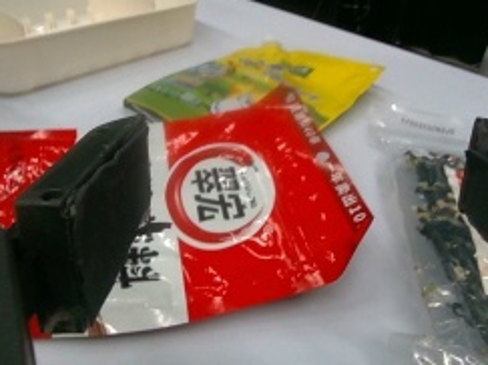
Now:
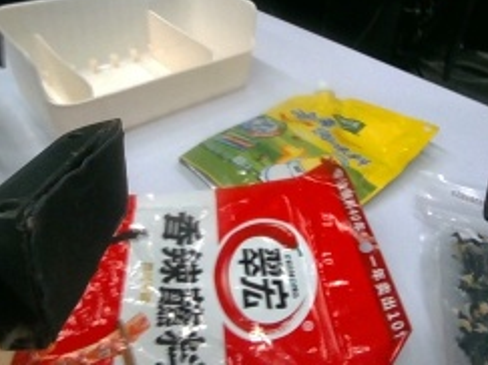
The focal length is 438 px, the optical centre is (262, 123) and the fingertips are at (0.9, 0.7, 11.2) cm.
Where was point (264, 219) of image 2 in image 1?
[217, 144]
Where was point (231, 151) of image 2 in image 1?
[179, 90]
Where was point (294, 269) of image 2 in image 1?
[250, 183]
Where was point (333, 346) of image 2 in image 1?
[295, 244]
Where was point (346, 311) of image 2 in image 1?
[306, 213]
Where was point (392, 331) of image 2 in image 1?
[354, 223]
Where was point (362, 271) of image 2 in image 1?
[321, 177]
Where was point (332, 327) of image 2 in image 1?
[292, 228]
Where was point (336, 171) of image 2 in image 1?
[289, 95]
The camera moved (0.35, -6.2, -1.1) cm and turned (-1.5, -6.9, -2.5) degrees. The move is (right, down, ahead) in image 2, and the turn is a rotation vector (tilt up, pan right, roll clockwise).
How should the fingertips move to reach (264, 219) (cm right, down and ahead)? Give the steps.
Match in image 1: (217, 144)
Lens distortion: small
With the camera's turn undone = (217, 144) rotated by (1.5, 6.9, 2.5) degrees = (269, 132)
Shift in y = 132 - 219 = -87 px
Pixels from centre = 132 - 123 = 9 px
Depth = (focal length * move down - pixels from centre * move ahead) / shift = (438 * (-6.2) - 9 * (-1.1)) / (-87) = (-2715.6 - (-9.9)) / (-87) = -2705.7 / (-87) = 31.1 cm
Right of the camera = (x - centre x) * depth / focal length = (264 - 262) * 31.1 / 438 = 0.1 cm
Down from the camera = (y - centre y) * depth / focal length = (219 - 123) * 31.1 / 438 = 6.8 cm
From the fingertips = (right, down, depth) - fingertips = (0.1, 6.8, 31.1) - (0.9, 0.7, 11.2) = (-0.8, 6.1, 19.9) cm
Would the fingertips close on that exact spot? no
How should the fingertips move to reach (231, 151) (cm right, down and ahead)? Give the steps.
Match in image 1: (179, 90)
Lens distortion: small
With the camera's turn undone = (179, 90) rotated by (1.5, 6.9, 2.5) degrees = (234, 77)
Shift in y = 77 - 151 = -74 px
Pixels from centre = 77 - 123 = -46 px
Depth = (focal length * move down - pixels from centre * move ahead) / shift = (438 * (-6.2) - (-46) * (-1.1)) / (-74) = (-2715.6 - 50.6) / (-74) = -2766.2 / (-74) = 37.4 cm
Right of the camera = (x - centre x) * depth / focal length = (231 - 262) * 37.4 / 438 = -2.6 cm
Down from the camera = (y - centre y) * depth / focal length = (151 - 123) * 37.4 / 438 = 2.4 cm
From the fingertips = (right, down, depth) - fingertips = (-2.6, 2.4, 37.4) - (0.9, 0.7, 11.2) = (-3.5, 1.7, 26.2) cm
Would the fingertips close on that exact spot? no
